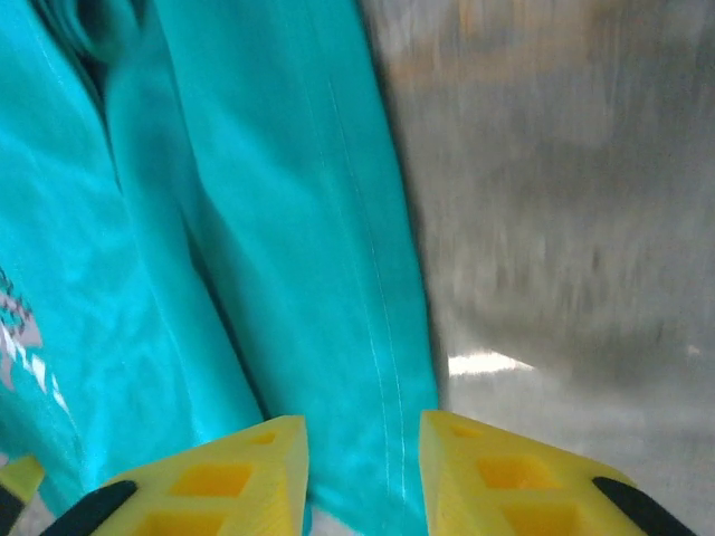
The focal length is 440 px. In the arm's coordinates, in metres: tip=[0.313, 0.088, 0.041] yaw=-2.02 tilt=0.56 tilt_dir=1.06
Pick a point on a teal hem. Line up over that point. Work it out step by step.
Teal hem: at (358, 335)
Going straight down, the gripper lands at: (416, 368)
Offset right in the image ~ -0.017 m
Offset up in the image ~ 0.005 m
Image right, in the arm's axes = (cos(yaw), sin(yaw)) = (cos(-2.02), sin(-2.02)) = (-0.434, -0.901)
Image up, in the arm's axes = (-sin(yaw), cos(yaw)) = (0.901, -0.434)
Move = offset right * image right + offset up * image up = -0.017 * (-0.434, -0.901) + 0.005 * (0.901, -0.434) = (0.012, 0.013) m
New position = tip + move = (0.313, 0.088) + (0.012, 0.013) = (0.325, 0.101) m
Length of the move = sqrt(0.012**2 + 0.013**2) = 0.018 m
Lined up before moving (within 0.02 m)? 0.018 < 0.02, so yes
